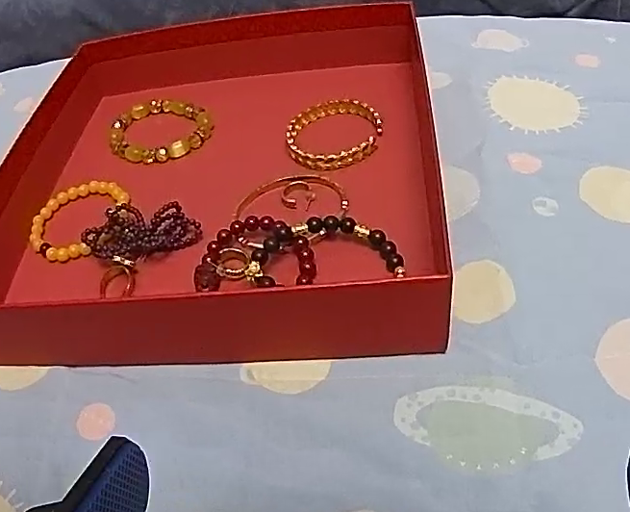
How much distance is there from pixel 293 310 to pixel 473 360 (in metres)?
0.079

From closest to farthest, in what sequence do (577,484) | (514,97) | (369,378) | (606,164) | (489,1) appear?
(577,484) → (369,378) → (606,164) → (514,97) → (489,1)

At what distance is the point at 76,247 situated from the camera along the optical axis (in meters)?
0.313

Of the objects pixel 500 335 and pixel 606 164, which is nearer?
pixel 500 335

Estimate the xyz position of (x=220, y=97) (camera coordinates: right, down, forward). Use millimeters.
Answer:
(-67, -109, 400)

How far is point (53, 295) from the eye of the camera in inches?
11.80

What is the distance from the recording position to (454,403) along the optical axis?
0.227m

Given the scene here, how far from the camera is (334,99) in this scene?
0.365m

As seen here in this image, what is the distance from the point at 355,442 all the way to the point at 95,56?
0.333 meters

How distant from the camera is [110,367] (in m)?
0.265

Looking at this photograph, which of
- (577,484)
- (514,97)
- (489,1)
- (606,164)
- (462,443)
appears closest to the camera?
(577,484)

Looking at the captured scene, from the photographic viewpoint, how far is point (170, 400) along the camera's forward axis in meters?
0.248

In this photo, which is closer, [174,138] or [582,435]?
[582,435]

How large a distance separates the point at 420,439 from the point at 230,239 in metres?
0.139

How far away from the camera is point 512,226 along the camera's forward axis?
0.935 feet

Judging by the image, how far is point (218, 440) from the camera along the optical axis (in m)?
0.232

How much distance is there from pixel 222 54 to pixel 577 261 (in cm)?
27.6

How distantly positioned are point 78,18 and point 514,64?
0.740m

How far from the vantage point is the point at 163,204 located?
0.334 meters

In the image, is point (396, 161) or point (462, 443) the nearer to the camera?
point (462, 443)

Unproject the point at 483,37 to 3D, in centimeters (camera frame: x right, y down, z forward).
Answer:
(12.3, -16.6, 41.5)

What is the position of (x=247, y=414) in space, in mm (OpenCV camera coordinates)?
(-29, 65, 239)

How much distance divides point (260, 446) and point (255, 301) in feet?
0.193
